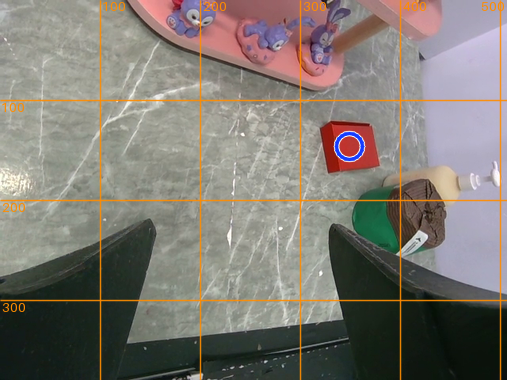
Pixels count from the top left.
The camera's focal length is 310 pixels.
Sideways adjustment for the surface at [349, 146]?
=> right 171 mm
